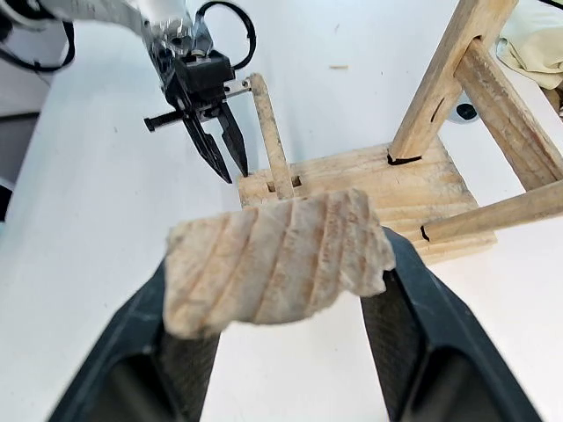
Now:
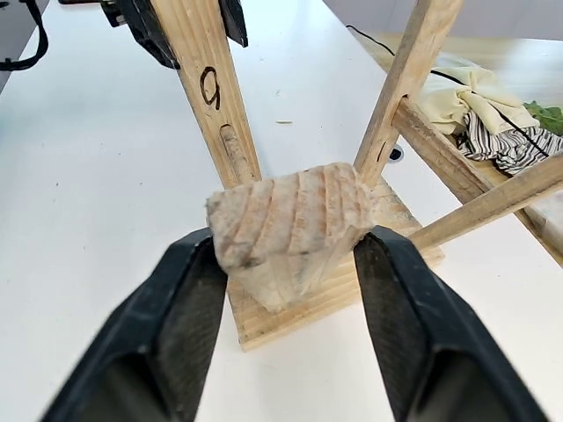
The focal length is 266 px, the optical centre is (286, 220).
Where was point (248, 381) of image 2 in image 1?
[257, 344]
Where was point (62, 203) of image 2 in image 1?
[112, 152]
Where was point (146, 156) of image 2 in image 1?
hidden
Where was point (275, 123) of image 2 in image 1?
[327, 68]
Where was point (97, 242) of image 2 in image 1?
[139, 193]
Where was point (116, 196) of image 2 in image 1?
[157, 148]
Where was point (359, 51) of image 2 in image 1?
out of view
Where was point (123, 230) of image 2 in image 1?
[162, 184]
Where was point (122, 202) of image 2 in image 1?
[162, 155]
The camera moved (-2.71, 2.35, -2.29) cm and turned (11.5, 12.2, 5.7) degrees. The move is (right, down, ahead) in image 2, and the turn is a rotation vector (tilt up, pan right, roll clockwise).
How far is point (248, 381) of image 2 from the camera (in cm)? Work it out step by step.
In image 1: (257, 344)
Lens distortion: small
Without the rotation = (257, 344) rotated by (-11.5, -12.2, -5.7) degrees = (207, 431)
Shift in y = 431 − 381 = 50 px
Pixels from centre = 431 − 220 = 211 px
Depth = (focal length × move down − pixels from centre × move ahead) ÷ shift = (266 × 2.35 − 211 × (-2.29)) ÷ 50 = (625.1 − (-483.19)) ÷ 50 = 1108.29 ÷ 50 = 22.2 cm
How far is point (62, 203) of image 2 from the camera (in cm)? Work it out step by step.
In image 1: (112, 152)
Lens distortion: small
Without the rotation = (112, 152) rotated by (-11.5, -12.2, -5.7) degrees = (19, 223)
Shift in x = 19 − 62 = -43 px
Pixels from centre = 19 − 286 = -267 px
Depth = (focal length × move right − pixels from centre × move ahead) ÷ shift = (266 × (-2.71) − (-267) × (-2.29)) ÷ (-43) = (-720.86 − 611.43) ÷ (-43) = -1332.29 ÷ (-43) = 31.0 cm
